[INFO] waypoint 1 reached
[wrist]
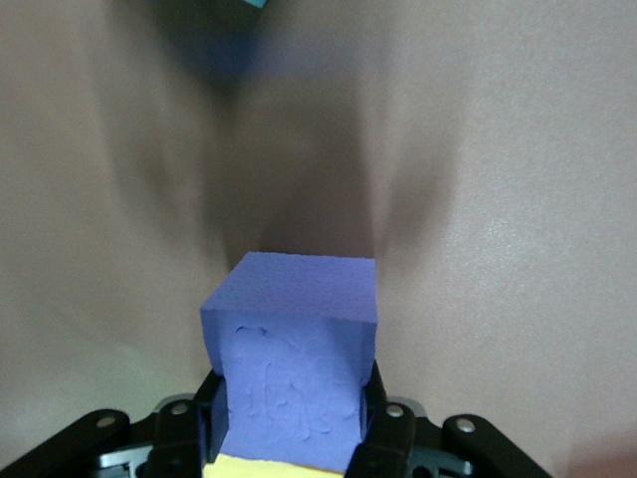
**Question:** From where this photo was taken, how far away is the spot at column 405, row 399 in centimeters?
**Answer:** Roughly 18.6 cm.

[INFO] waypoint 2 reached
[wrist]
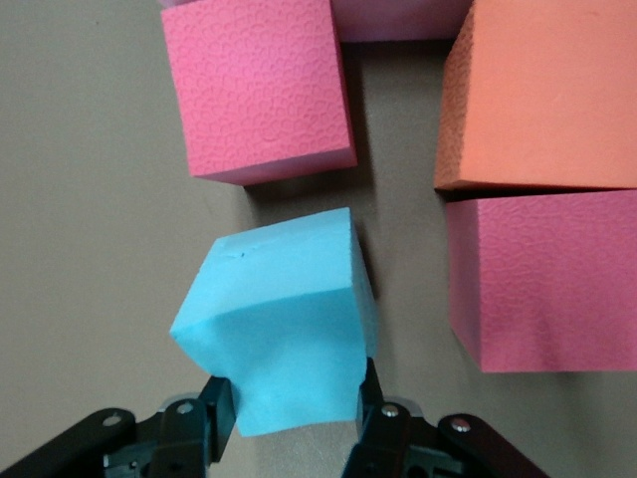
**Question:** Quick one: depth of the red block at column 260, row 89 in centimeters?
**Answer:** I'd estimate 13.4 cm.

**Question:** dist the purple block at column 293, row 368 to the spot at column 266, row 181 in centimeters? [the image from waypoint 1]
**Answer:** roughly 8.0 cm

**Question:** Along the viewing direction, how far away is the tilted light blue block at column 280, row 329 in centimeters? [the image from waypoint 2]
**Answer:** The tilted light blue block at column 280, row 329 sits about 12.1 cm away.

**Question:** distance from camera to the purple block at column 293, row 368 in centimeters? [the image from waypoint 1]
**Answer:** About 12.9 cm from the camera.

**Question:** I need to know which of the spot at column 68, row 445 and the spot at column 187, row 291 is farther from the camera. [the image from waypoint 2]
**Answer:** My answer is the spot at column 187, row 291.

